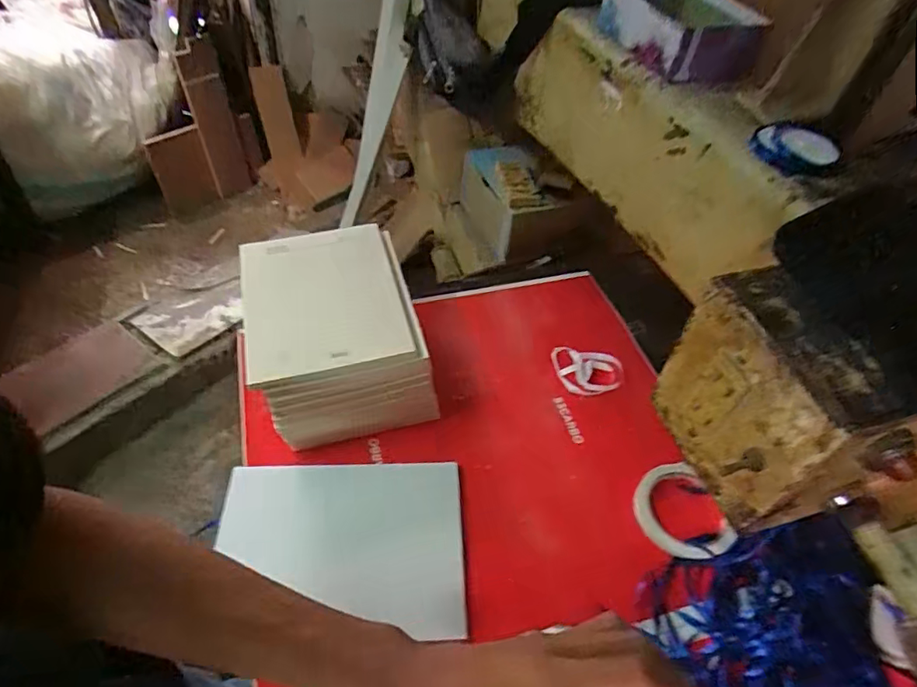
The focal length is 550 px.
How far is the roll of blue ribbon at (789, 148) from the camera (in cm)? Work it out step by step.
Edges: (757, 127), (828, 172)
True size: about 6.6 cm
Size in pixels = sqrt((828 - 757)^2 + (172 - 127)^2) = 84 px
Depth = focal length * true size / size in pixels = 550 * 6.6 / 84 = 43.2 cm
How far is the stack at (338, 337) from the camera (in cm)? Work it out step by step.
Edges: (308, 233), (348, 439)
True size: about 24.5 cm
Size in pixels = sqrt((348 - 308)^2 + (439 - 233)^2) = 210 px
Depth = focal length * true size / size in pixels = 550 * 24.5 / 210 = 64.2 cm
